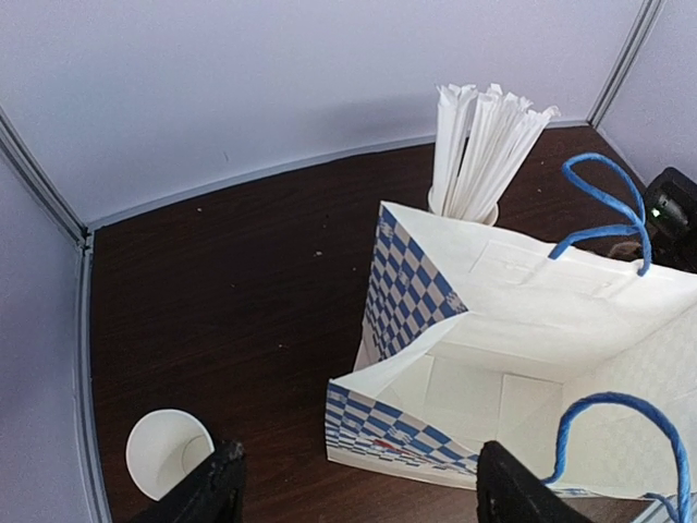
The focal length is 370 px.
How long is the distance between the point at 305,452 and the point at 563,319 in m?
0.30

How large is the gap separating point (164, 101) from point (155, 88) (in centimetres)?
2.7

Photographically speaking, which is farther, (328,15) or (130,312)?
(130,312)

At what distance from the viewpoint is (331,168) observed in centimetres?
59.8

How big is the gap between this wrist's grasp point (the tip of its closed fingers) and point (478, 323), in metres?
0.24

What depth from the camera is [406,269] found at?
8.26 inches

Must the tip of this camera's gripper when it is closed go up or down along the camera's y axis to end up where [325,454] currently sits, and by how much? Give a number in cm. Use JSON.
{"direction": "down", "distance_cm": 15.1}

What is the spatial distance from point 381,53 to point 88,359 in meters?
0.62

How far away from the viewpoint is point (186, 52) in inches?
15.27

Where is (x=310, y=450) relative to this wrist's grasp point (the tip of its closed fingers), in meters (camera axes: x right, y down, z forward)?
(-0.054, 0.147, 0.282)

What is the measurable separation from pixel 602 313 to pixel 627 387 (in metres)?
0.10

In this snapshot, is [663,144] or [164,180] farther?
[663,144]

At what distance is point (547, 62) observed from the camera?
58.7 centimetres

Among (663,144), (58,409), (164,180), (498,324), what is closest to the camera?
(498,324)

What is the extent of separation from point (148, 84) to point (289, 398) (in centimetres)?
45.3

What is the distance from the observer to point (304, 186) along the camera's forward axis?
1.879 ft

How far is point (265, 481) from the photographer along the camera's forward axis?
35.4cm

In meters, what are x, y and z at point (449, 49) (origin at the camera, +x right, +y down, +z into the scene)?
(0.151, -0.368, 0.517)

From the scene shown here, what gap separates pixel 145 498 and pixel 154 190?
477 mm

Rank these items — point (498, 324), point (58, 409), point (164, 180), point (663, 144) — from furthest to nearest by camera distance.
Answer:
point (663, 144) → point (164, 180) → point (58, 409) → point (498, 324)

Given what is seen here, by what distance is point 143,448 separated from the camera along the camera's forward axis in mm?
280

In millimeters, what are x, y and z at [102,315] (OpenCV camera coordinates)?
(-371, 63, 441)

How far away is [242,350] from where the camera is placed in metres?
0.43

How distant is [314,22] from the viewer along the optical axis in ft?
1.37

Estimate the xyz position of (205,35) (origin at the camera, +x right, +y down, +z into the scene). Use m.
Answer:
(-0.197, -0.305, 0.377)

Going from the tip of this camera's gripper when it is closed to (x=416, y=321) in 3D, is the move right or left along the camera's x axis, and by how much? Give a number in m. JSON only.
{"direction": "right", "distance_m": 0.035}

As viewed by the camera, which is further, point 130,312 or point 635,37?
point 635,37
